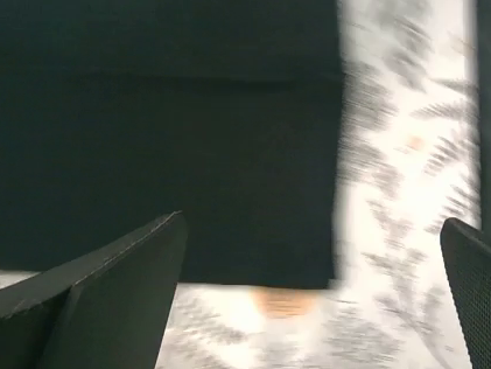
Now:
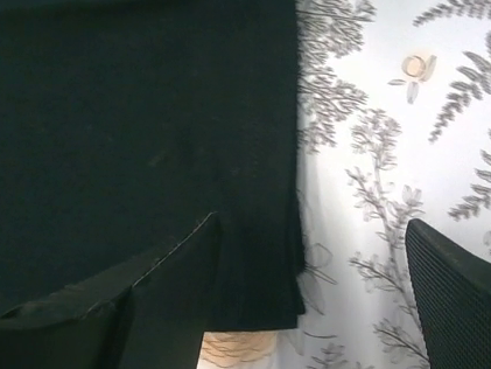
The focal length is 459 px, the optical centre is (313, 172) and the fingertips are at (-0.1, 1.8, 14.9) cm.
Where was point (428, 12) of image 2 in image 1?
[421, 113]
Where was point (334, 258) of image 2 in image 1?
[354, 252]
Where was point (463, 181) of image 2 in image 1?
[435, 212]
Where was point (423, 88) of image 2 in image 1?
[416, 155]
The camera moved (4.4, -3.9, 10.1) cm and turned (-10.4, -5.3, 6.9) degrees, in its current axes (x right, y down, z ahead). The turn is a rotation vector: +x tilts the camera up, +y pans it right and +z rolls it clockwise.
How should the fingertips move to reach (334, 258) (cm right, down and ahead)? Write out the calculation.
In image 1: (354, 252)
Lens distortion: small
With the camera's turn undone = (354, 252) rotated by (10.4, 5.3, -6.9) degrees = (401, 160)
Shift in y = 160 - 258 = -98 px
Pixels from centre = 160 - 172 = -12 px
Depth = (focal length * move down - pixels from centre * move ahead) / shift = (459 * (-3.9) - (-12) * 10.1) / (-98) = (-1790.1 - (-121.2)) / (-98) = -1668.9 / (-98) = 17.0 cm
Right of the camera = (x - centre x) * depth / focal length = (334 - 313) * 17.0 / 459 = 0.8 cm
Down from the camera = (y - centre y) * depth / focal length = (258 - 172) * 17.0 / 459 = 3.2 cm
From the fingertips = (right, down, depth) - fingertips = (0.8, 3.2, 17.0) - (-0.1, 1.8, 14.9) = (0.9, 1.4, 2.1) cm
Would the fingertips close on that exact spot? no
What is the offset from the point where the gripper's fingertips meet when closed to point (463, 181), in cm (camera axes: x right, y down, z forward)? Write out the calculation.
In image 1: (435, 212)
Lens distortion: small
With the camera's turn undone = (435, 212) rotated by (10.4, 5.3, -6.9) degrees = (481, 110)
Shift in y = 110 - 181 = -71 px
Pixels from centre = 110 - 172 = -62 px
Depth = (focal length * move down - pixels from centre * move ahead) / shift = (459 * (-3.9) - (-62) * 10.1) / (-71) = (-1790.1 - (-626.2)) / (-71) = -1163.9 / (-71) = 16.4 cm
Right of the camera = (x - centre x) * depth / focal length = (463 - 313) * 16.4 / 459 = 5.4 cm
Down from the camera = (y - centre y) * depth / focal length = (181 - 172) * 16.4 / 459 = 0.3 cm
From the fingertips = (right, down, depth) - fingertips = (5.4, 0.3, 16.4) - (-0.1, 1.8, 14.9) = (5.5, -1.5, 1.5) cm
Would the fingertips close on that exact spot? no
